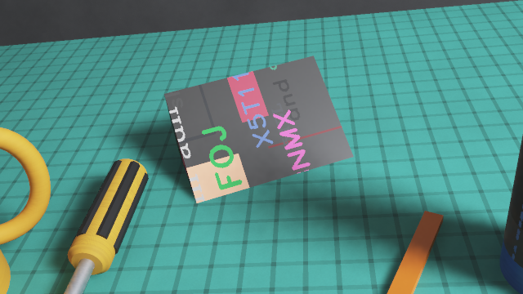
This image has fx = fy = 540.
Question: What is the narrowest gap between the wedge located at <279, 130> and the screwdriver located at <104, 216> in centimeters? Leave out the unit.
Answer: 2.2

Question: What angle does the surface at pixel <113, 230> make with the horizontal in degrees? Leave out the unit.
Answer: 69

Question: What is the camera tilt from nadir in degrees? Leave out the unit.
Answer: 55

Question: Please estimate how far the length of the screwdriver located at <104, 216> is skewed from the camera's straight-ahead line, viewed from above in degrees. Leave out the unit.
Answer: 10

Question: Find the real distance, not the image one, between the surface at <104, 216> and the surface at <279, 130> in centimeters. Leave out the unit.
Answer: 11.5

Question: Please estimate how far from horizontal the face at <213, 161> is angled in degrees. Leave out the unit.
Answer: 38

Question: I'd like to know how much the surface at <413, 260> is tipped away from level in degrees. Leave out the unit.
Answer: 0

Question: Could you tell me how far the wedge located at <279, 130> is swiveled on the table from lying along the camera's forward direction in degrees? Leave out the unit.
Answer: 77

